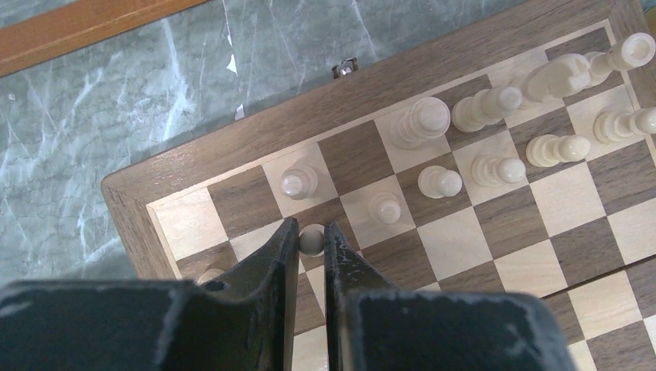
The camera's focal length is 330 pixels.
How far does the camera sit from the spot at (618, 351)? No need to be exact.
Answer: Roughly 0.17 m
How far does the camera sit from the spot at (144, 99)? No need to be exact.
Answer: Roughly 0.20 m
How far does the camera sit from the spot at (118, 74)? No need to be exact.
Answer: Roughly 0.19 m
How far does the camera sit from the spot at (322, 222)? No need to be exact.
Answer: Roughly 0.17 m
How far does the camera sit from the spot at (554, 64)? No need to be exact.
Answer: Roughly 0.13 m
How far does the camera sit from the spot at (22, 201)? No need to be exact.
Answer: Roughly 0.20 m
